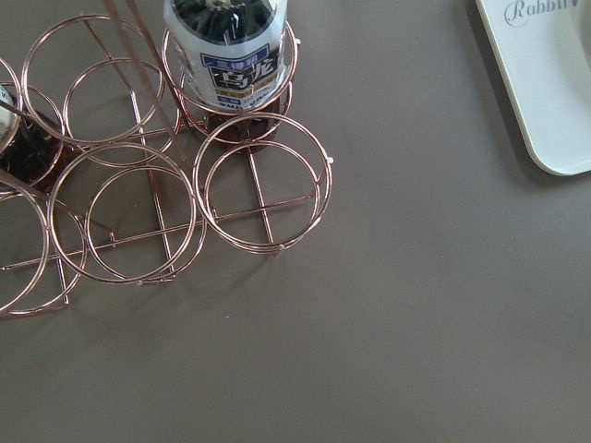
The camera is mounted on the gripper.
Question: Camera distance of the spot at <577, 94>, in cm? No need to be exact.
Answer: 42

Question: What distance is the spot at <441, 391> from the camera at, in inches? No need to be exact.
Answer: 15

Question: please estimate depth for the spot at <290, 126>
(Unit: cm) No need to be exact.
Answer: 39

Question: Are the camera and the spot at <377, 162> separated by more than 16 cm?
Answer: Yes.

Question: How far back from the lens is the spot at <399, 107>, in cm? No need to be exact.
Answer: 40

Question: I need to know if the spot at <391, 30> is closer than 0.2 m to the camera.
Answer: No.

